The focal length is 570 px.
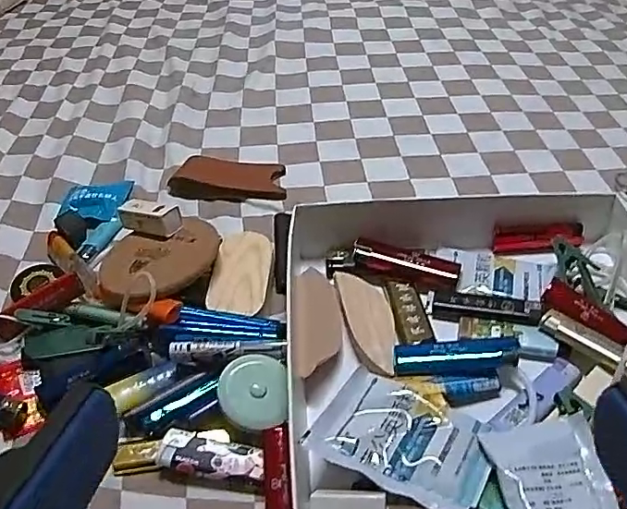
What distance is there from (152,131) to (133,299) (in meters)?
0.276

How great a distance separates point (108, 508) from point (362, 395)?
16.4 cm

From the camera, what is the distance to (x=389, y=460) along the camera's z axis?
11.13 inches

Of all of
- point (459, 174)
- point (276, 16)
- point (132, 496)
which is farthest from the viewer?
point (276, 16)

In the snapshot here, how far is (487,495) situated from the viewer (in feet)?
0.880

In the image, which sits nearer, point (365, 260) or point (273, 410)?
point (273, 410)

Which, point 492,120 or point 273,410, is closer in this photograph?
point 273,410

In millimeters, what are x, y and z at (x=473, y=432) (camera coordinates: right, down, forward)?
(86, 99, 293)

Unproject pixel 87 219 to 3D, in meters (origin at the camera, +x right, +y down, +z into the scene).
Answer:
(-0.197, -0.028, 0.466)

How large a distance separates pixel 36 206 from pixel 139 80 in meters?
0.252

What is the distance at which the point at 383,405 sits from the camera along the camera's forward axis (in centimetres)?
30.7

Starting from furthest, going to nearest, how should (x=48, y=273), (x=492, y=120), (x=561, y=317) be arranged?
(x=492, y=120)
(x=48, y=273)
(x=561, y=317)

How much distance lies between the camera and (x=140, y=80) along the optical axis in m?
0.674

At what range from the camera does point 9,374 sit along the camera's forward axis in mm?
351

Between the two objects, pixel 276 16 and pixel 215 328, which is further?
pixel 276 16

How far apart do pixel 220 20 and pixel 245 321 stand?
1.979ft

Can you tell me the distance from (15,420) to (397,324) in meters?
0.262

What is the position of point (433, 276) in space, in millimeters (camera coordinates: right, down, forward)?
(85, 16, 400)

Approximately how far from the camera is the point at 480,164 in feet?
1.713

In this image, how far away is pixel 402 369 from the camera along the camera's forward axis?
1.111ft

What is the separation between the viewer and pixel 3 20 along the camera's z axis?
2.857 ft

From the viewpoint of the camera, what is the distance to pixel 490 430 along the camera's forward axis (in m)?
0.301

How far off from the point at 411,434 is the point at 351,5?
73.5cm
